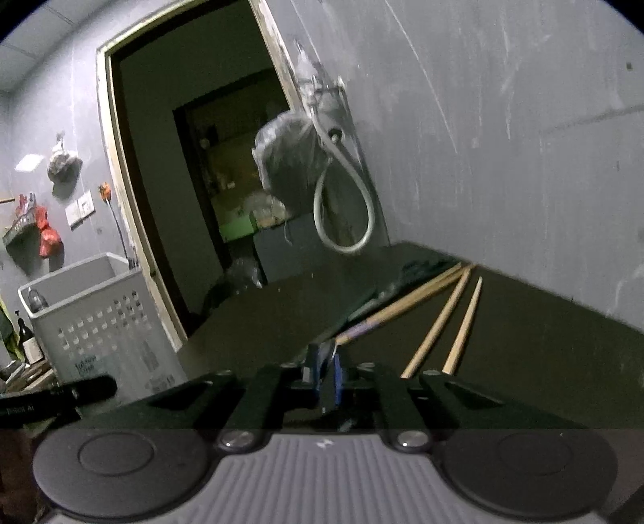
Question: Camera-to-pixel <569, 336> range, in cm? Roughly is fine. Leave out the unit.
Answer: 16

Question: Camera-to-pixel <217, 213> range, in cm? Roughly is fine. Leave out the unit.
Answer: 212

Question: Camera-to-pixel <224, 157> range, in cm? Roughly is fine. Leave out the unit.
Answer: 207

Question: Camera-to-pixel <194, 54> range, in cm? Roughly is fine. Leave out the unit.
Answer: 166

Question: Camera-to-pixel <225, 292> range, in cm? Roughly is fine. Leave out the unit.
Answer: 190

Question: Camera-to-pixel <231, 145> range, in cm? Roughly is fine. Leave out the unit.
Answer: 206

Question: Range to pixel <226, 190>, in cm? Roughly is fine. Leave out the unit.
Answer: 210

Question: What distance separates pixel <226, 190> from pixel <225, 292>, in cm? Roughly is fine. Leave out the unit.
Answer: 79

